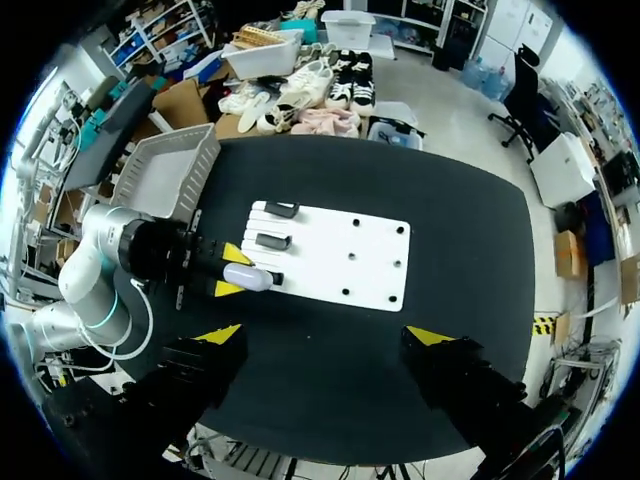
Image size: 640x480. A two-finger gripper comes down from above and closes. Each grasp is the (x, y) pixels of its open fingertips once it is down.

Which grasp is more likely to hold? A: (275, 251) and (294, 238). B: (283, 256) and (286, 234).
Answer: B

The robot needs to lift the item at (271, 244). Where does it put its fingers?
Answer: [[274, 255], [279, 233]]

